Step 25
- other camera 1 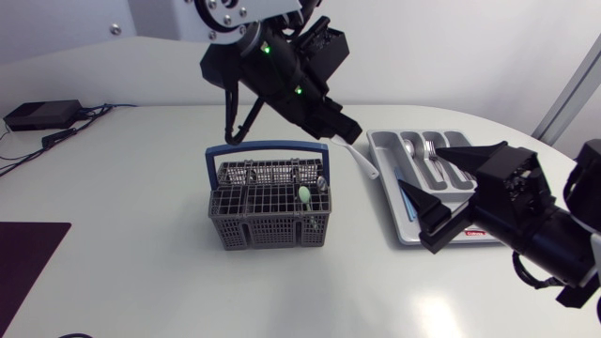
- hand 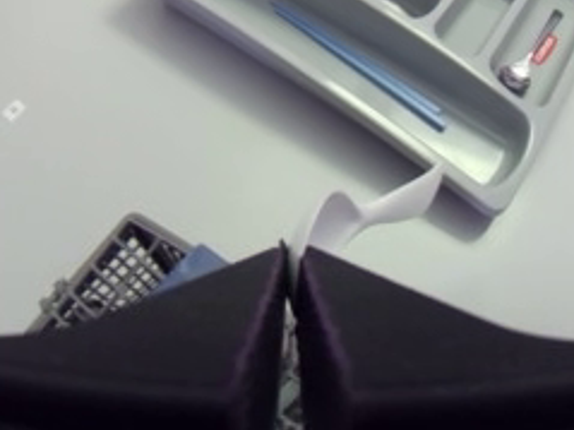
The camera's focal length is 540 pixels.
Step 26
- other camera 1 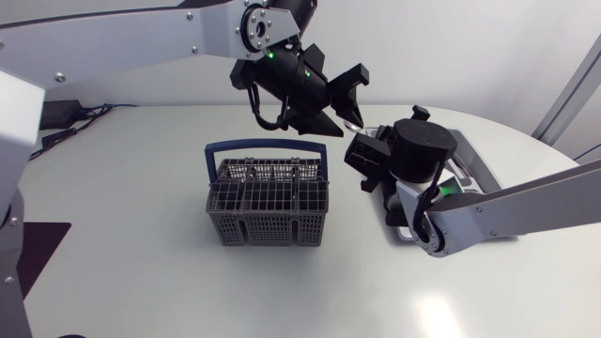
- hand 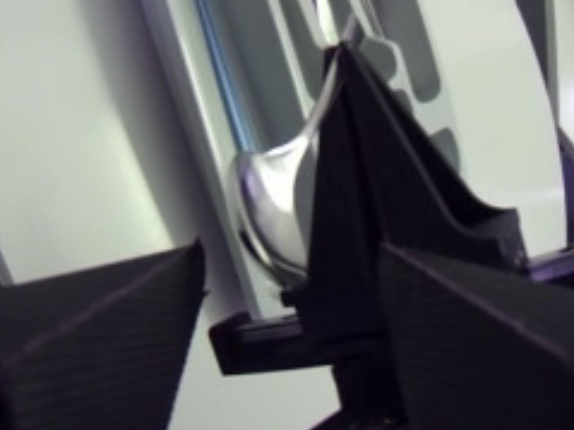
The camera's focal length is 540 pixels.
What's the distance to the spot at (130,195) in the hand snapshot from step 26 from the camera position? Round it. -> 33 centimeters.
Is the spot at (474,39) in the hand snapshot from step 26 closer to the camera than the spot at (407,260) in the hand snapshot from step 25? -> No.
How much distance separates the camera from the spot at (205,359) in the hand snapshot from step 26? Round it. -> 35 centimeters.
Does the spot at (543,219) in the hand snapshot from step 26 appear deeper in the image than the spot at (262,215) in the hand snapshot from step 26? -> Yes.
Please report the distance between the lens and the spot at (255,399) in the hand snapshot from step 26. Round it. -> 38 centimeters.
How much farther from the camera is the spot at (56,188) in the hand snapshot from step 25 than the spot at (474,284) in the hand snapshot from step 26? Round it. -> 32 centimeters.
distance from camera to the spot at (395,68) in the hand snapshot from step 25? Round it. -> 42 centimeters.
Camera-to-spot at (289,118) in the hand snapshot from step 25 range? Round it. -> 41 centimeters.
